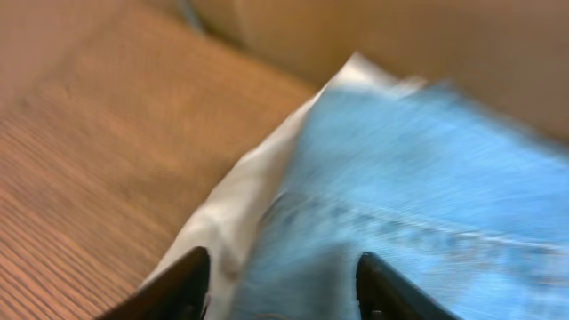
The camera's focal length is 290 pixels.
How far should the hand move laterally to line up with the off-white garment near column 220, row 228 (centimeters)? left: 3.5
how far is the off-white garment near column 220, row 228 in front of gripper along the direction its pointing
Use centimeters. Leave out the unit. 5.4
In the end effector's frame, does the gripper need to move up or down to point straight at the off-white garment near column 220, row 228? down
